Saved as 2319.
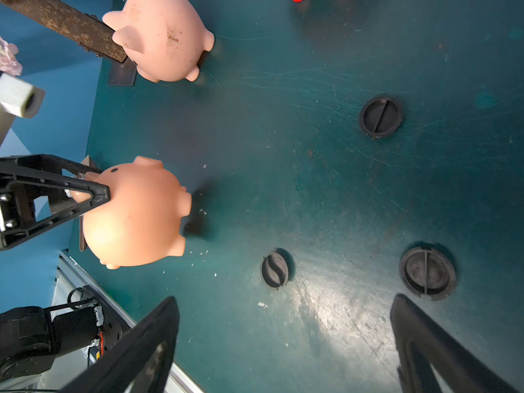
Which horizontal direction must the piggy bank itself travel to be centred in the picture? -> Right
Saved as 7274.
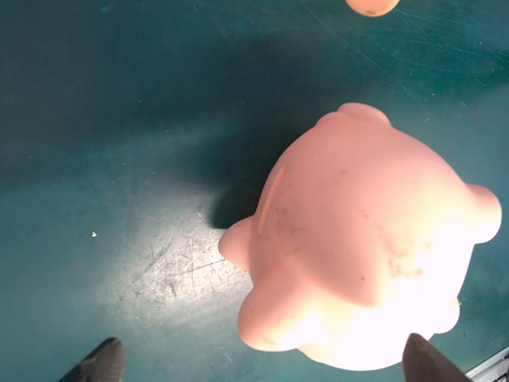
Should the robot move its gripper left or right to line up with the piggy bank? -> Right
